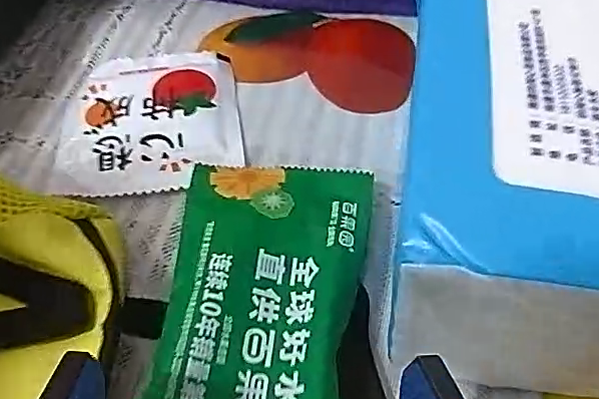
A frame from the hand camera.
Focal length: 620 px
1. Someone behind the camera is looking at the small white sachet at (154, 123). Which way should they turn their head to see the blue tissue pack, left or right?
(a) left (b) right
(b)
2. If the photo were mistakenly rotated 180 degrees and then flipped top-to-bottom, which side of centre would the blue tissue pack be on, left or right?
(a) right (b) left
(b)
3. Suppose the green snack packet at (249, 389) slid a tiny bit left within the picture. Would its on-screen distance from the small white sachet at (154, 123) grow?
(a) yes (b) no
(b)
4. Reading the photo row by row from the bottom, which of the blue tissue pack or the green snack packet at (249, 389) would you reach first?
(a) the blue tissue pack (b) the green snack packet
(b)
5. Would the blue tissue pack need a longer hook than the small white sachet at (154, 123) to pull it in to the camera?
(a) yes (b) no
(b)
